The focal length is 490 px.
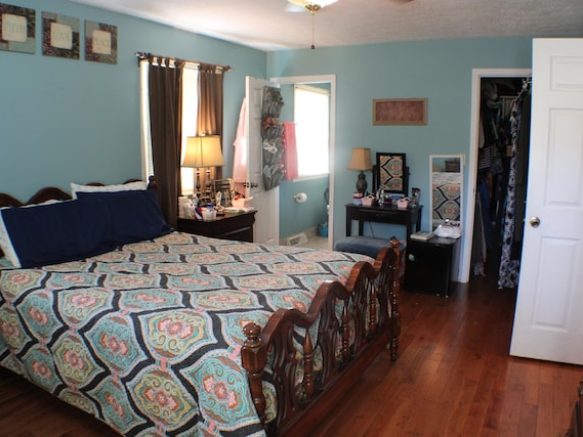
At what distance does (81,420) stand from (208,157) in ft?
7.96

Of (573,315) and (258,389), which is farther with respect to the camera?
(573,315)

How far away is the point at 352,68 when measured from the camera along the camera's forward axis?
5.40 metres

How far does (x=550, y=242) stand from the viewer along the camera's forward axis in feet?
10.3

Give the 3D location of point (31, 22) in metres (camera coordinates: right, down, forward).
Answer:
(-1.73, -1.31, 3.33)

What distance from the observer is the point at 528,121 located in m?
4.50

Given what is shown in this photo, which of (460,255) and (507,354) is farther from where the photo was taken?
(460,255)

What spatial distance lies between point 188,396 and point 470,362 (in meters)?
2.08

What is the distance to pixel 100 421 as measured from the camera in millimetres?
2482

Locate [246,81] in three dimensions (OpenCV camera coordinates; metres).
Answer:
(-0.46, -1.40, 5.06)

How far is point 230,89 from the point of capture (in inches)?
204

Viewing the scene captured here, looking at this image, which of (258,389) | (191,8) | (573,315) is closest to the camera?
(258,389)

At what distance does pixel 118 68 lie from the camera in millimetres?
3954

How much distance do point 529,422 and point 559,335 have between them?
2.86ft

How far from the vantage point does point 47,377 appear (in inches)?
101

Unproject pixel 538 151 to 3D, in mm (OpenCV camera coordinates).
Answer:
(1554, -419, 3083)

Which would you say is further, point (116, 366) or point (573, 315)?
point (573, 315)

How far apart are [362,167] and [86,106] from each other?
274cm

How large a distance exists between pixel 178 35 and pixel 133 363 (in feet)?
10.9

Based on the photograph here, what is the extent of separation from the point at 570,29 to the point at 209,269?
12.1ft

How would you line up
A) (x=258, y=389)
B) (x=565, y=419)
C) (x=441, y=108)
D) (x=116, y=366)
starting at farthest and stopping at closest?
(x=441, y=108), (x=565, y=419), (x=116, y=366), (x=258, y=389)

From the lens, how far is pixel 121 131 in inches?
159

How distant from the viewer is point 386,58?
521 centimetres
